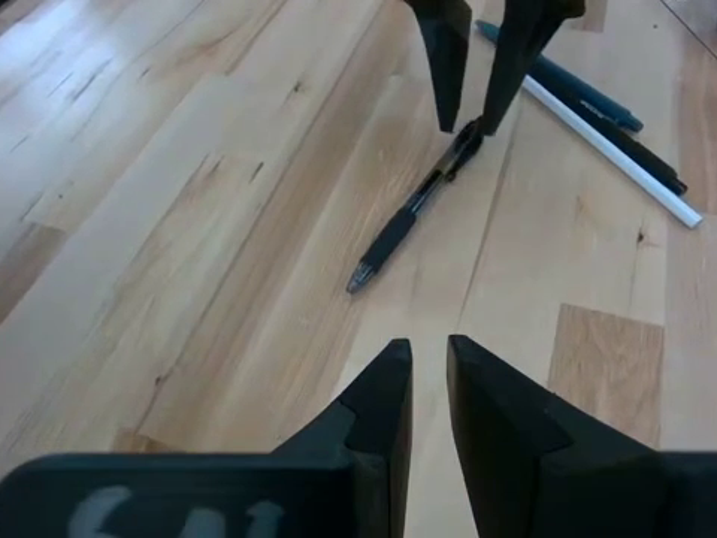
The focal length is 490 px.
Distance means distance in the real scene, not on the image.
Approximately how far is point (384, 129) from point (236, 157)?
9.3 centimetres

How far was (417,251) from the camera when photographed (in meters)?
0.249

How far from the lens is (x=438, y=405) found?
205mm

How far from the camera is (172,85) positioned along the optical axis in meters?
0.347

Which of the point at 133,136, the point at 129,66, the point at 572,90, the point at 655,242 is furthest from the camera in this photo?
the point at 129,66

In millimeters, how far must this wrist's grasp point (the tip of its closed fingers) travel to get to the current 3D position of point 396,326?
119

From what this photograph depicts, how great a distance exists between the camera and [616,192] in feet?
0.843

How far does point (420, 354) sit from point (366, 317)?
3.2 centimetres

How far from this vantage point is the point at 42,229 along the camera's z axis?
0.283 meters

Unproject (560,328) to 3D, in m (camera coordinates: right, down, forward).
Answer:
(0.093, 0.027, 0.218)

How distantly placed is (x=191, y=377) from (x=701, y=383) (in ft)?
0.734

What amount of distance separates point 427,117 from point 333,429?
0.271 metres

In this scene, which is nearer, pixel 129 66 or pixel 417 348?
pixel 417 348

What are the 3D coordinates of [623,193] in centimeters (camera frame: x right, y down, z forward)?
(14.5, -4.1, 25.6)

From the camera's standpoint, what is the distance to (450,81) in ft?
0.810

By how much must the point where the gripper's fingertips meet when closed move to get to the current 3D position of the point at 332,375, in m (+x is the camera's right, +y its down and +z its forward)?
(-0.027, 0.028, 0.109)

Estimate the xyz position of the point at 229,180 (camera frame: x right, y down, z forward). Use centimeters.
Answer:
(-7.6, -5.3, 29.1)

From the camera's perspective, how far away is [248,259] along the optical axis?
25.7 cm

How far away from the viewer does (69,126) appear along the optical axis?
33.3cm

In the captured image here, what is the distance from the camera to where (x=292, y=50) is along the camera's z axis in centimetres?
35.7

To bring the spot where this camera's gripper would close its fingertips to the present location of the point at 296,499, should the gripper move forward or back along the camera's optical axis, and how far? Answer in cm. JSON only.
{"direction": "back", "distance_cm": 7.3}

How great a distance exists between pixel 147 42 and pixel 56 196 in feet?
0.514

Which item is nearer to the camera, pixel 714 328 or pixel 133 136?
pixel 714 328

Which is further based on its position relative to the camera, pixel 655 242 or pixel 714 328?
pixel 655 242

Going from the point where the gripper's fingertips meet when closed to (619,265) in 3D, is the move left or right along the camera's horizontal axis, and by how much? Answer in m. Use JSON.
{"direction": "right", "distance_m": 0.114}

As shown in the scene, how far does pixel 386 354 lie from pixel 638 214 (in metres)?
0.214

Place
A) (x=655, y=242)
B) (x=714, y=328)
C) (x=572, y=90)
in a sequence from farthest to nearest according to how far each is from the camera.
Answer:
1. (x=572, y=90)
2. (x=655, y=242)
3. (x=714, y=328)
